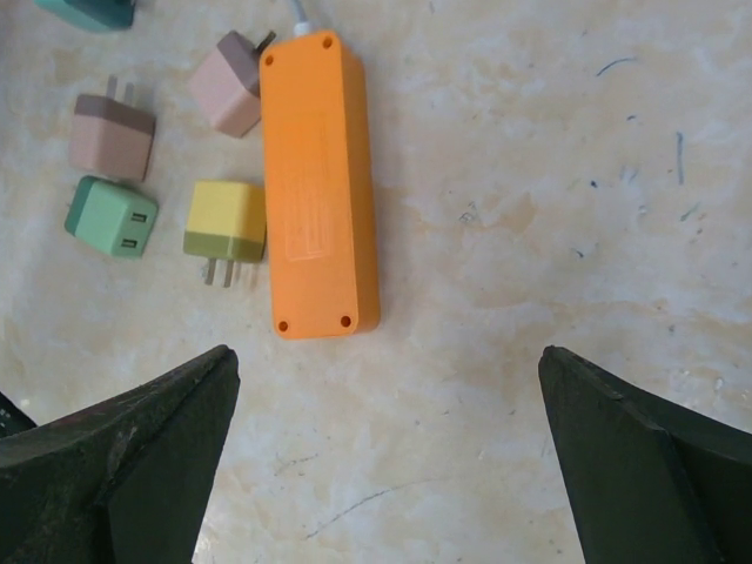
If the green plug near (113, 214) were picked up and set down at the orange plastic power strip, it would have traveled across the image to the right.
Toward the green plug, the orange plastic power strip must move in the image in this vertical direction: down.
